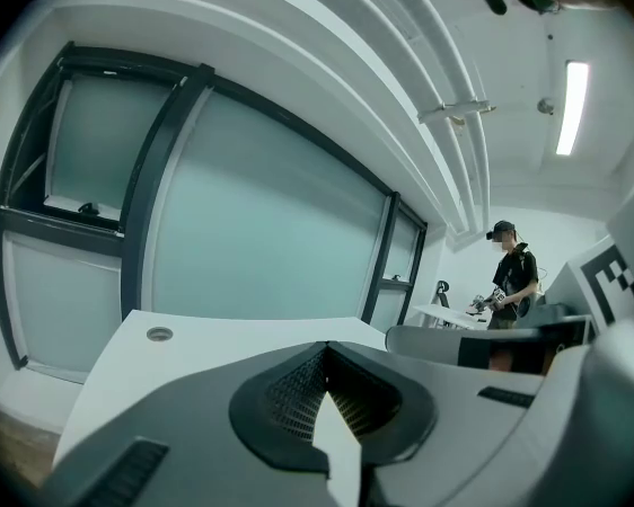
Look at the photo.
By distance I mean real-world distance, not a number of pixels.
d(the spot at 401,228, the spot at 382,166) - 0.85 metres.
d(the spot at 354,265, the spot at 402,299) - 1.21 metres.
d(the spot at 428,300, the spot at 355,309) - 1.11 metres.
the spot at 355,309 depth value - 1.48 metres.
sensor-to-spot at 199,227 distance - 0.69 metres.
